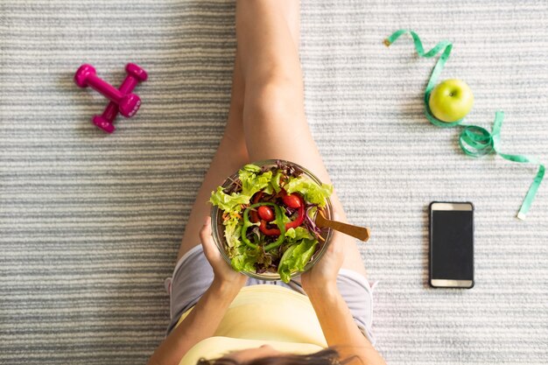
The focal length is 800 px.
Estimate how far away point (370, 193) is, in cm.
158.1
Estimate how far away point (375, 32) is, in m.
1.618
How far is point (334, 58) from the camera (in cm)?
161.8
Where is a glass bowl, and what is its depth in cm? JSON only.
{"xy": [221, 227], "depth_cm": 112.1}
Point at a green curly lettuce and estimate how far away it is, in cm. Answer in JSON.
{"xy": [309, 190], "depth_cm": 110.5}
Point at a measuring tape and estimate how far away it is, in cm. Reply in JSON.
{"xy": [472, 134], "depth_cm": 157.6}
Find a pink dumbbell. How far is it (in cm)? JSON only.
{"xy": [123, 88], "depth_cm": 159.7}
